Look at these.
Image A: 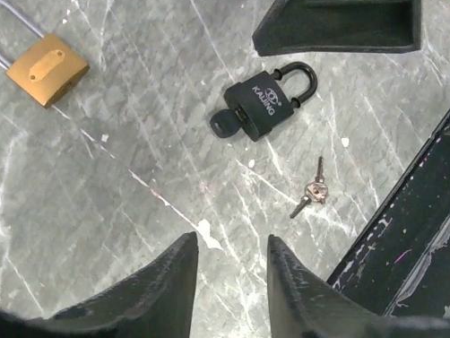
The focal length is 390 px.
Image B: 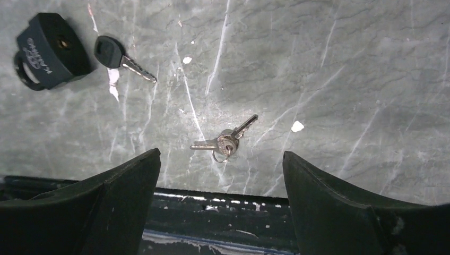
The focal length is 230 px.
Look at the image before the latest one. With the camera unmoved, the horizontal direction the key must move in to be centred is left.
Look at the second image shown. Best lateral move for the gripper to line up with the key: left.
